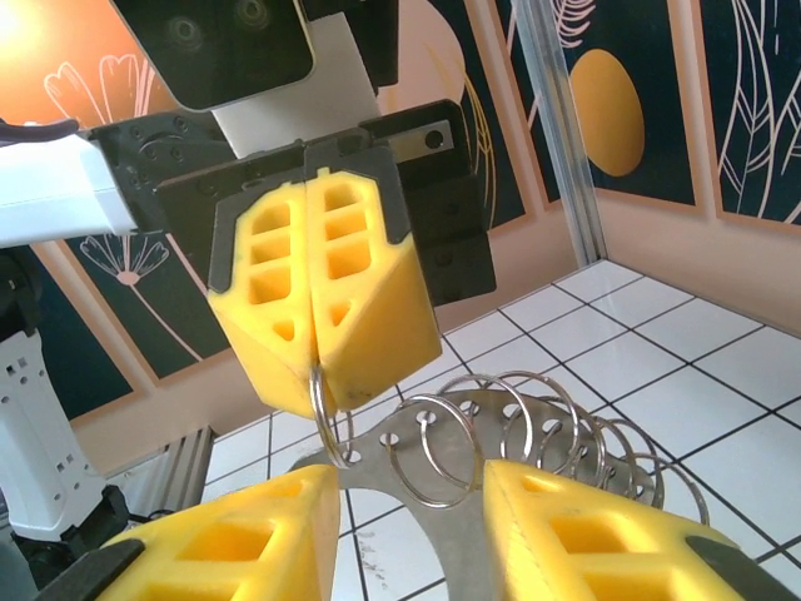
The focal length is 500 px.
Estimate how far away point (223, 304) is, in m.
0.115
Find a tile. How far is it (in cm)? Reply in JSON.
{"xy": [760, 363], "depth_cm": 49.7}
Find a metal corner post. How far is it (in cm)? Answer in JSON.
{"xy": [543, 55], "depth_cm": 73.1}
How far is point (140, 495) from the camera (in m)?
0.711
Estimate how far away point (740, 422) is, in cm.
44.6
